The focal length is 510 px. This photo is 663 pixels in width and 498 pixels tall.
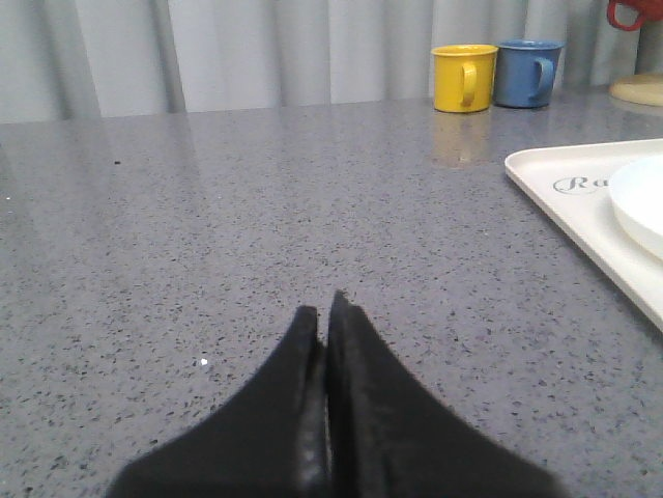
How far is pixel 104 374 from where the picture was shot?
0.23m

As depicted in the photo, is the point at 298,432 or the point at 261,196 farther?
the point at 261,196

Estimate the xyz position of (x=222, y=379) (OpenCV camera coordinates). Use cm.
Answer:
(-4.7, 6.5, 21.7)

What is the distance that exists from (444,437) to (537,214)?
30.4 cm

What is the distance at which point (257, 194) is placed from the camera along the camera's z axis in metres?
0.41

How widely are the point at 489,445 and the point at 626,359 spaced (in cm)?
18.3

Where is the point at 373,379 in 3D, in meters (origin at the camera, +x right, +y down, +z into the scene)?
(0.007, 0.025, 0.084)

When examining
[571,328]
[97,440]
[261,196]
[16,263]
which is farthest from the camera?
[261,196]

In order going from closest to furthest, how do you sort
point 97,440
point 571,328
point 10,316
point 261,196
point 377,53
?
point 97,440 → point 571,328 → point 10,316 → point 261,196 → point 377,53

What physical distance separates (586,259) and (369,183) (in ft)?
0.59

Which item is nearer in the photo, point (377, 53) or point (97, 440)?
point (97, 440)

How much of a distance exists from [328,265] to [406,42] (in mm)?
473

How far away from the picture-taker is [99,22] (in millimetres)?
642

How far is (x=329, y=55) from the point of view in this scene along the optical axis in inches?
26.44

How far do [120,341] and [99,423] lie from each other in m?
0.05

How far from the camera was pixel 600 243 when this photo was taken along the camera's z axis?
29.9 centimetres

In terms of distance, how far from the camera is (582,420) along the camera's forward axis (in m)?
0.19

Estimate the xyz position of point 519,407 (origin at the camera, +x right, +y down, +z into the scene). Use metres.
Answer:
(0.071, 0.069, 0.194)

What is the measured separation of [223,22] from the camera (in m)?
0.65

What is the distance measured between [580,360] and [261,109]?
21.88 inches

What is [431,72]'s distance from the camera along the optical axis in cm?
68.5

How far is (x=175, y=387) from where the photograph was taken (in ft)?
0.70

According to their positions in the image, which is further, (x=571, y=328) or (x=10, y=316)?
(x=10, y=316)
